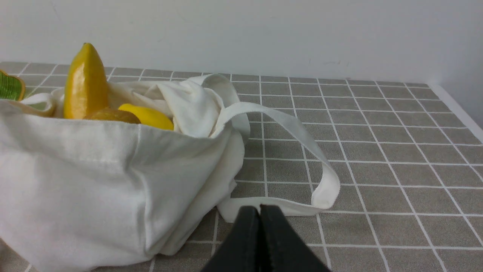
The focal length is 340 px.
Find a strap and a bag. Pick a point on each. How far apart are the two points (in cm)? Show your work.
Strap: at (326, 192), depth ≈ 33.9 cm
Bag: at (113, 185), depth ≈ 26.0 cm
Difference in the image plane ≈ 18.2 cm
Depth difference = 33.9 − 26.0 = 7.9 cm
Straight-line distance = √(difference in the image plane² + depth difference²) = √(18.2² + 7.9²) = 19.8 cm
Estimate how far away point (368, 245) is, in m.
0.32
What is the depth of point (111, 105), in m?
0.34
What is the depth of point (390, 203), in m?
0.36
